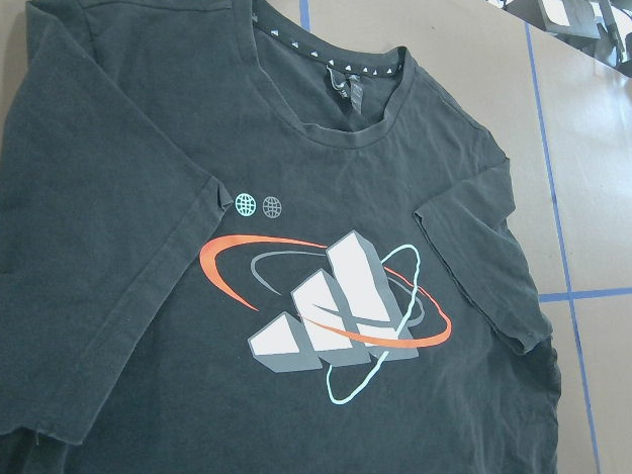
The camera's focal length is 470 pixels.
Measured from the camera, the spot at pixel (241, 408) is 0.325 meters away.
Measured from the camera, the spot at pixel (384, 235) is 0.438 meters away.
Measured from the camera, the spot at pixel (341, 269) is 0.402 meters away.
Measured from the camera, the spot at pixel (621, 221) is 0.749 meters away.
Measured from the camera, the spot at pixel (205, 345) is 0.320 meters away.
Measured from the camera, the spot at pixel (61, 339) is 0.273 meters away.
